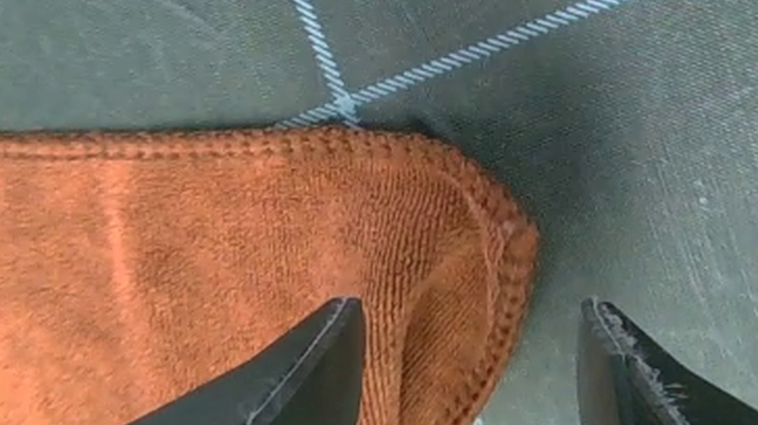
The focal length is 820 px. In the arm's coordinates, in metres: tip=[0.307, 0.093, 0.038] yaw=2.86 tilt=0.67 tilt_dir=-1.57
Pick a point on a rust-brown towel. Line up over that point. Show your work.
Rust-brown towel: at (23, 290)
Where the gripper would land: (487, 295)
Error right in the image ≈ -0.115 m
Error up in the image ≈ -0.009 m
Image right, in the arm's axes = (cos(yaw), sin(yaw)) = (cos(2.86), sin(2.86)) = (-0.961, 0.278)
Image up, in the arm's axes = (-sin(yaw), cos(yaw)) = (-0.278, -0.961)
Move = error right × image right + error up × image up = -0.115 × (-0.961, 0.278) + (-0.009) × (-0.278, -0.961) = (0.113, -0.023) m
Goal = tip + move = (0.307, 0.093) + (0.113, -0.023) = (0.420, 0.070) m
Distance to move = √(0.113² + (-0.023)²) = 0.115 m
Lined up already (within 0.02 m)? 0.115 ≥ 0.02, so no
